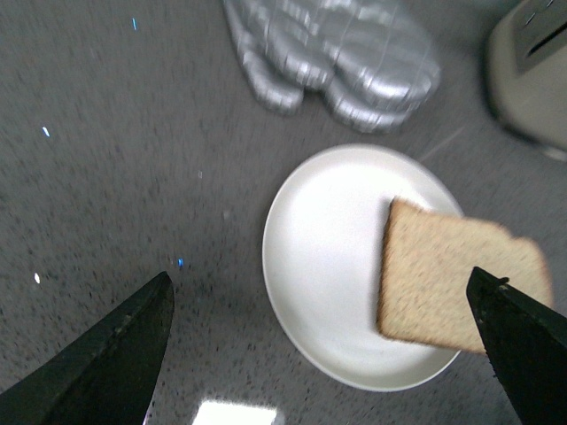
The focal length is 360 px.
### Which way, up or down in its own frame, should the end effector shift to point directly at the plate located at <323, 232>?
down

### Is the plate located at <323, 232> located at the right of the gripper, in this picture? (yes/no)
Yes

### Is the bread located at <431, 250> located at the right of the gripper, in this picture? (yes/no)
Yes

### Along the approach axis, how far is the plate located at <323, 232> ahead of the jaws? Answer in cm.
16.1

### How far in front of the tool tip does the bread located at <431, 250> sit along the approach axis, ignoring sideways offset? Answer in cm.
15.6

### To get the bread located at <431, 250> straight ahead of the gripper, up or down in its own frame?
down

